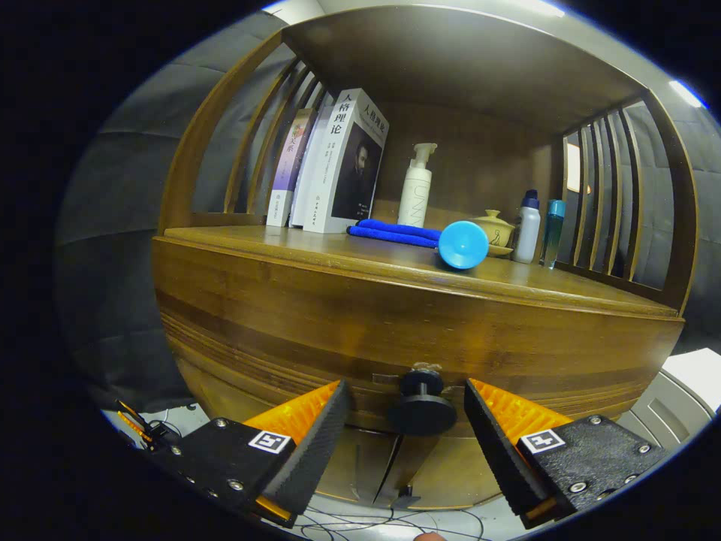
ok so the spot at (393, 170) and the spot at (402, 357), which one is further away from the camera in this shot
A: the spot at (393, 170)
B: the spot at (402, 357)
A
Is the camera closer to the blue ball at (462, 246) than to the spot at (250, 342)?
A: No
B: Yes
B
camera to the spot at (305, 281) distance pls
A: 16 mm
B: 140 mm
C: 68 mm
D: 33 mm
B
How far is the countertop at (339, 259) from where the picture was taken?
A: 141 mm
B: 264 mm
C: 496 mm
A
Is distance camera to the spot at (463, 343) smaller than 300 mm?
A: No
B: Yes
B
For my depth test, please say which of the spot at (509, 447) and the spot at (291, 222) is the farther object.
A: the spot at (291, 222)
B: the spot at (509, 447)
A
